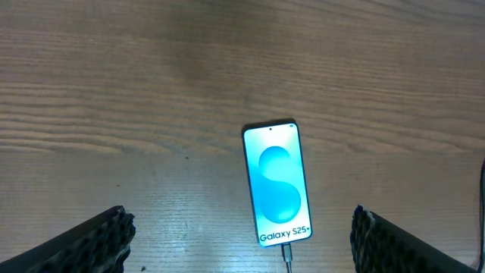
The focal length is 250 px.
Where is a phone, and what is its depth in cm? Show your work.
Location: (275, 167)
Edge pixels: (268, 121), (285, 242)
Span in the image = √((285 - 268)² + (242 - 121)²) = 122 px
Actual span ≈ 16.0 cm
Depth = focal length · actual span / span in the image = 250 · 16.0 / 122 = 32.8 cm
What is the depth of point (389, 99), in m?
0.355
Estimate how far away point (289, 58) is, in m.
0.331
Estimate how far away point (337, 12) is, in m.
0.342
